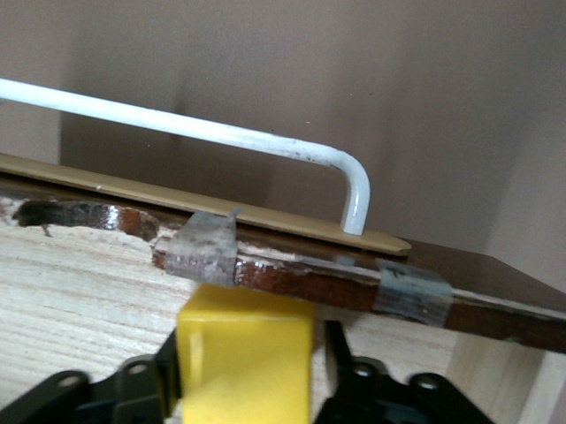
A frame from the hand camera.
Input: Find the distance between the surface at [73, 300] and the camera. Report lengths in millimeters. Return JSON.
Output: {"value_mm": 179}
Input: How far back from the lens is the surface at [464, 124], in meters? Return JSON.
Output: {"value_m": 0.255}
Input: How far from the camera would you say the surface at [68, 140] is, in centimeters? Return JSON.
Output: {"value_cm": 28.1}
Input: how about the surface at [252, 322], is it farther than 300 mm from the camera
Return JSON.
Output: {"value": false}
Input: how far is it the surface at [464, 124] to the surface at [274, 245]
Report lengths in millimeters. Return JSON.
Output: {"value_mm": 217}
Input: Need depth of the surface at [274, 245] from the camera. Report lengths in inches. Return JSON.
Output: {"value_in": 4.2}
